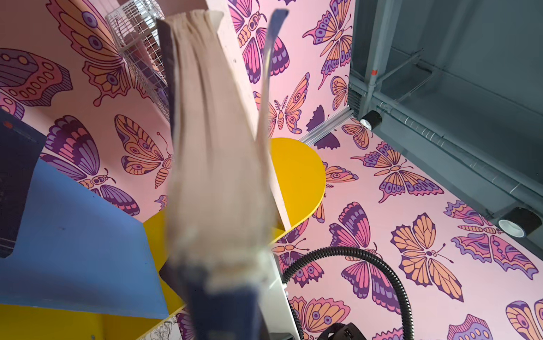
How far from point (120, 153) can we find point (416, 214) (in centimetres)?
89.8

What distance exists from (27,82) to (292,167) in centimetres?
52.5

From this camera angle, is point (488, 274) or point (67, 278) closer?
point (67, 278)

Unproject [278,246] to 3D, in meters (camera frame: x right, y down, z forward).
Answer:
(0.016, 0.248, 0.840)

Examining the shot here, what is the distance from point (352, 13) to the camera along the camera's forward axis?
767mm

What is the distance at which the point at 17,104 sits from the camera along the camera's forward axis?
0.373m

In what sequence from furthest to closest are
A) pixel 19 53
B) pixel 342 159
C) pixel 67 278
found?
pixel 342 159 → pixel 19 53 → pixel 67 278

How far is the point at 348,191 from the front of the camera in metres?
0.907

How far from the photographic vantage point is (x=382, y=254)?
787 millimetres

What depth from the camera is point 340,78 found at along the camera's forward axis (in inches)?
36.50

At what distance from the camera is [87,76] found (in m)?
0.424

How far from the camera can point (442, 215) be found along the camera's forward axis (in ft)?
2.691

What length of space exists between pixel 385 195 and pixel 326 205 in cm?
19.2

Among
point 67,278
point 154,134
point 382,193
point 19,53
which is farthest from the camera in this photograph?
point 382,193

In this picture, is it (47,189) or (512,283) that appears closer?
(47,189)

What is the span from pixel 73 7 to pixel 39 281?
40.9 cm

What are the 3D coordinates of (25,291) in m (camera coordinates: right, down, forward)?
(-0.227, 0.106, 0.183)

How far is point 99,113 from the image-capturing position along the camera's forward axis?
479 mm

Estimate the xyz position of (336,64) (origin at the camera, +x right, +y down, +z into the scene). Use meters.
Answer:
(0.214, -0.336, 0.866)

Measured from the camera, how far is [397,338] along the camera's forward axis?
2.224ft

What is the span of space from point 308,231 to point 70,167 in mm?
729

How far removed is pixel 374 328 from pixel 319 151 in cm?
57.5

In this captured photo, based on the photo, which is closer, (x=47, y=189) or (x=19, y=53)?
(x=47, y=189)
